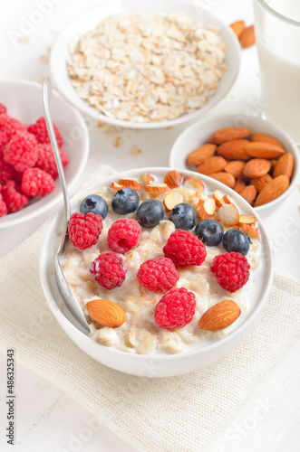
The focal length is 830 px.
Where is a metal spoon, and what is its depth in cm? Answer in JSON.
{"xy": [67, 213], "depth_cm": 53.1}
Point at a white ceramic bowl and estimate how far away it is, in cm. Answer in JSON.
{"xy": [154, 360], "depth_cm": 47.0}
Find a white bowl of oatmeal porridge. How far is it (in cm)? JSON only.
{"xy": [141, 301], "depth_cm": 48.9}
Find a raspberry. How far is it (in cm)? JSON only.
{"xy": [185, 249], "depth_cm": 48.6}
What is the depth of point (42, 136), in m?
0.659
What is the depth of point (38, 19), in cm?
78.7
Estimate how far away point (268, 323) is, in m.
0.553
